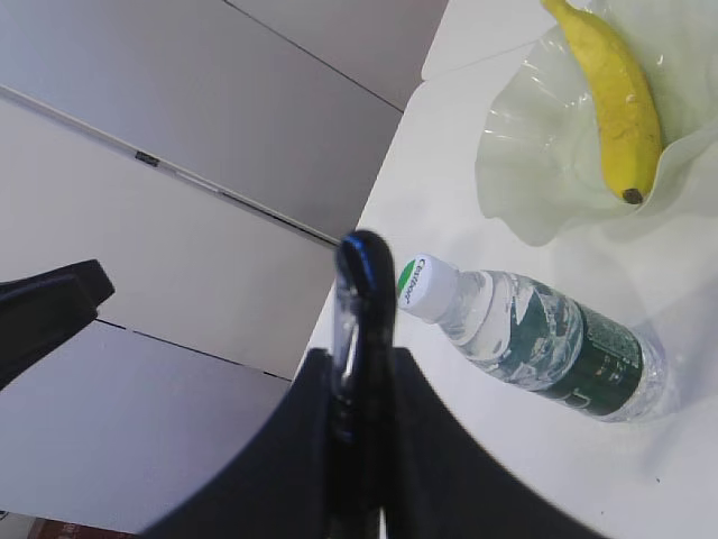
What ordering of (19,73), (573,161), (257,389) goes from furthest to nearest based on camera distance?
(257,389), (19,73), (573,161)

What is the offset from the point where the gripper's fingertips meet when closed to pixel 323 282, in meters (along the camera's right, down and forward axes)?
(-0.092, 0.059, 1.240)

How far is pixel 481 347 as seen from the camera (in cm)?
30.0

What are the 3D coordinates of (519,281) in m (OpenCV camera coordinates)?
(0.089, 0.018, 0.308)

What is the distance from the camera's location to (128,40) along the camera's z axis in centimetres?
117.5

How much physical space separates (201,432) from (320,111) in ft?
2.822

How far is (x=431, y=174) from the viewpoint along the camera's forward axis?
0.697m

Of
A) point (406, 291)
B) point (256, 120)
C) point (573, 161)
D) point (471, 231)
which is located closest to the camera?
point (406, 291)

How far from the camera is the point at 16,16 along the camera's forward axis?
1077mm

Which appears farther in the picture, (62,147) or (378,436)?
(62,147)

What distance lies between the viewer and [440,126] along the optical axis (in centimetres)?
73.2

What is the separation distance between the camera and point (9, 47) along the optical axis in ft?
3.501

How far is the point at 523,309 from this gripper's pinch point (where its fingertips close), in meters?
0.197

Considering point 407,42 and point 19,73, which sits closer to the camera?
point 19,73

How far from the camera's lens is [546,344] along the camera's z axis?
29.7 centimetres

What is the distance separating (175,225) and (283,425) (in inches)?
47.56

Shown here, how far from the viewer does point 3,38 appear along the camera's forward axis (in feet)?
3.492

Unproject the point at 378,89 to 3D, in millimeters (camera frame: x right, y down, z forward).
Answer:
(48, -434, 1504)

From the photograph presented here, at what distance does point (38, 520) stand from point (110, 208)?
2.655 ft

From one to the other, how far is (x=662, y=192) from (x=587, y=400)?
0.172 metres

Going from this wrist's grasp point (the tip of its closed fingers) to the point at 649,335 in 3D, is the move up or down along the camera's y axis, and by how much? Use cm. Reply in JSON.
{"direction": "down", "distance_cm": 3.1}

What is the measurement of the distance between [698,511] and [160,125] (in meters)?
1.152

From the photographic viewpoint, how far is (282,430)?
84mm

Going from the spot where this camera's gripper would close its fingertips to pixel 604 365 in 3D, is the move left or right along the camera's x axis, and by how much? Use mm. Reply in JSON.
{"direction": "right", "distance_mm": 137}

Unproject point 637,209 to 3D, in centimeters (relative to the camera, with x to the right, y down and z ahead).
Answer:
(17.9, -2.5, 36.0)

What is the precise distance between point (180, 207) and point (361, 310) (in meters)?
1.199

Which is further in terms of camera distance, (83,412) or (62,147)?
(83,412)
